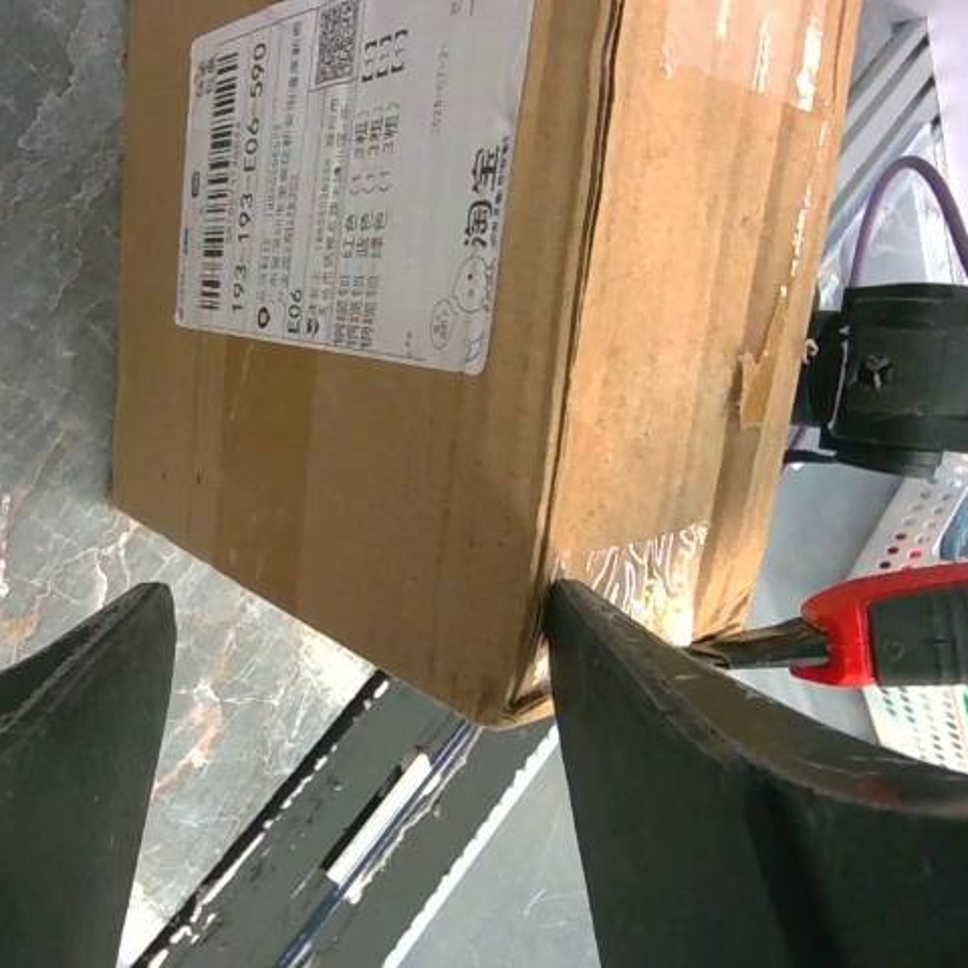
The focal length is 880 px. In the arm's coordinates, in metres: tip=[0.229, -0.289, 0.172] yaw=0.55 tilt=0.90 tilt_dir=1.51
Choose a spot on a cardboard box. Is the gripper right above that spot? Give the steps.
Cardboard box: pixel (386, 485)
Going straight down, the gripper lands at: (56, 466)
Gap right in the picture ≈ 0.012 m
Gap up in the picture ≈ 0.017 m (measured in the arm's xy plane; from this camera angle, the point appears below the landing spot)
Picture right, in the arm's axes = (cos(yaw), sin(yaw)) = (cos(0.55), sin(0.55)) = (0.853, 0.523)
Picture up, in the arm's axes = (-sin(yaw), cos(yaw)) = (-0.523, 0.853)
Move = gap right × picture right + gap up × picture up = 0.012 × (0.853, 0.523) + 0.017 × (-0.523, 0.853) = (0.001, 0.021) m
Target = tip + move = (0.229, -0.289) + (0.001, 0.021) = (0.230, -0.268) m
Length of the move = √(0.001² + 0.021²) = 0.021 m
Lined up (within 0.02 m)? 0.021 ≥ 0.02, so no
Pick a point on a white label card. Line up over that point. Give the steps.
White label card: pixel (355, 91)
Going straight down, the gripper lands at: (56, 466)
Gap right in the picture ≈ 0.017 m
Gap up in the picture ≈ 0.088 m
Picture right, in the arm's axes = (cos(yaw), sin(yaw)) = (cos(0.55), sin(0.55)) = (0.853, 0.523)
Picture up, in the arm's axes = (-sin(yaw), cos(yaw)) = (-0.523, 0.853)
Move = gap right × picture right + gap up × picture up = 0.017 × (0.853, 0.523) + 0.088 × (-0.523, 0.853) = (-0.032, 0.084) m
Target = tip + move = (0.229, -0.289) + (-0.032, 0.084) = (0.197, -0.205) m
Length of the move = √((-0.032)² + 0.084²) = 0.090 m
Lined up already (within 0.02 m)? 0.090 ≥ 0.02, so no
